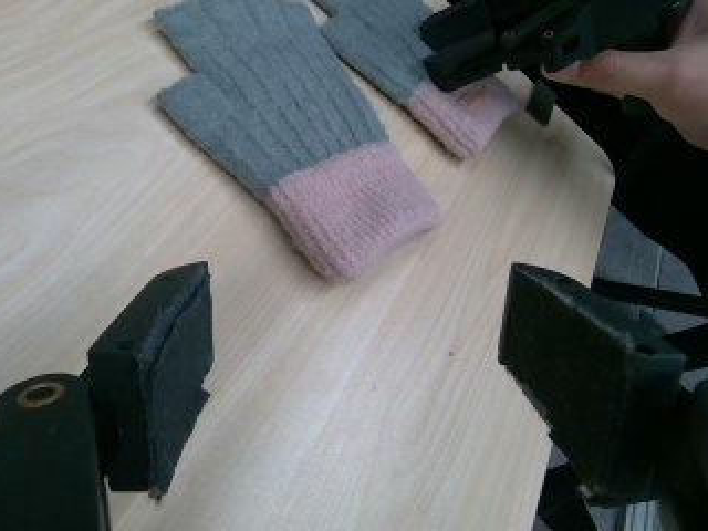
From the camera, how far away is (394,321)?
221 millimetres

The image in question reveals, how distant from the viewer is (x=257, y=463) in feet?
0.545

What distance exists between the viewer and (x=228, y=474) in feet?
0.524

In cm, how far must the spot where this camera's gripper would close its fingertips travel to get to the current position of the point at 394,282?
11.8

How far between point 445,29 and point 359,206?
15.9 centimetres

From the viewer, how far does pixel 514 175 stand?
31.6 centimetres

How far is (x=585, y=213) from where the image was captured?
341 mm

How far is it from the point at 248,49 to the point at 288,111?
1.56 inches

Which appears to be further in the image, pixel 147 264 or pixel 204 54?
pixel 204 54

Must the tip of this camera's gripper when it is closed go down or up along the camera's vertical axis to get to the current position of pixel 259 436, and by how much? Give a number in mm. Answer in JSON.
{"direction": "down", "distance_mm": 54}

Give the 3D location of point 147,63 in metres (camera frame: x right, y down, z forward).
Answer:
(-0.093, -0.091, 0.209)

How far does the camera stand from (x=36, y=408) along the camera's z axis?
5.9cm

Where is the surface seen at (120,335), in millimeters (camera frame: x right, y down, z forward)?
(-35, 11, 70)

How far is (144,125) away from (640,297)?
4.565 ft

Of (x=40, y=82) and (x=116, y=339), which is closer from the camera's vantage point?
(x=116, y=339)

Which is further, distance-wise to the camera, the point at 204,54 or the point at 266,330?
the point at 204,54

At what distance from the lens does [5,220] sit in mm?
155

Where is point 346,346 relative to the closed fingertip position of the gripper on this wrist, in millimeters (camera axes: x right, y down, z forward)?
(-4, 27, 89)

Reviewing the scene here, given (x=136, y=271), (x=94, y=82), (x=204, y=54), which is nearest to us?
(x=136, y=271)

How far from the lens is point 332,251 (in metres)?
0.195

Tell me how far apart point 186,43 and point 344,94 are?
0.264 feet

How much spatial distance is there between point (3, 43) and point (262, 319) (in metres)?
0.150

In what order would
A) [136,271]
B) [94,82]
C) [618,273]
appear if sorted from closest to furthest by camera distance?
[136,271]
[94,82]
[618,273]

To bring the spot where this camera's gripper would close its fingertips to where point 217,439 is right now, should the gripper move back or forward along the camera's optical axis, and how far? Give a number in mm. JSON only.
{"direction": "forward", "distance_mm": 49}

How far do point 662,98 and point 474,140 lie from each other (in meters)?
0.100

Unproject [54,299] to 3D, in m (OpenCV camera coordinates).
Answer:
(-0.101, 0.012, 0.153)

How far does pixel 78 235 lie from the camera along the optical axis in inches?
6.49
